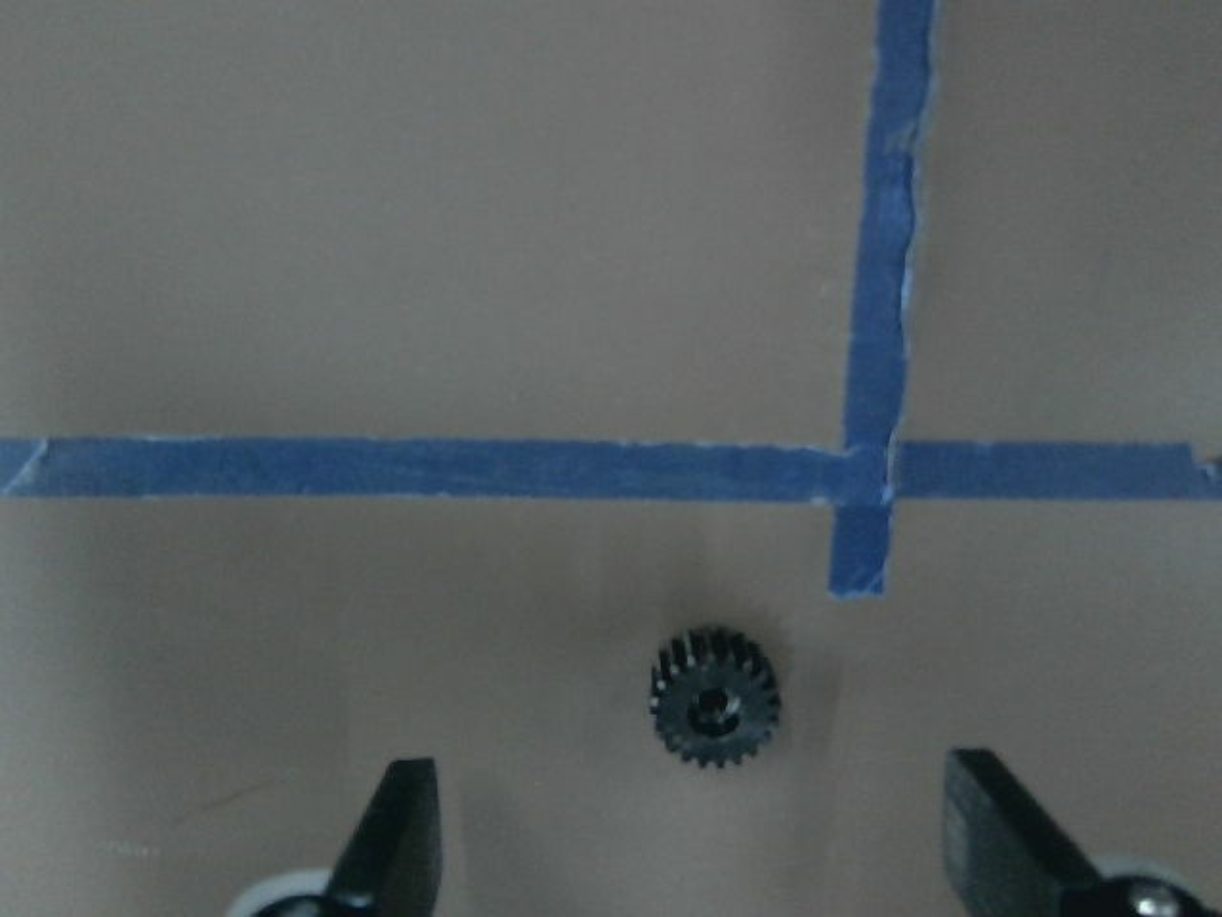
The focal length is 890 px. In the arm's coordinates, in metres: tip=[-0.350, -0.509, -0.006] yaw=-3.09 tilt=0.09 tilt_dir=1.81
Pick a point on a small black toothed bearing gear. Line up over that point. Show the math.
Small black toothed bearing gear: at (715, 702)
Where the gripper would land: (684, 775)
Offset right in the picture ≈ 0.005 m
Offset up in the picture ≈ 0.018 m
Picture right, in the arm's axes = (cos(yaw), sin(yaw)) = (cos(-3.09), sin(-3.09)) = (-0.999, -0.052)
Picture up, in the arm's axes = (-sin(yaw), cos(yaw)) = (0.052, -0.999)
Move = offset right × picture right + offset up × picture up = 0.005 × (-0.999, -0.052) + 0.018 × (0.052, -0.999) = (-0.004, -0.018) m
New position = tip + move = (-0.350, -0.509) + (-0.004, -0.018) = (-0.354, -0.527) m
Distance to move = √((-0.004)² + (-0.018)²) = 0.018 m
Lined up before moving (within 0.02 m)? 0.018 < 0.02, so yes
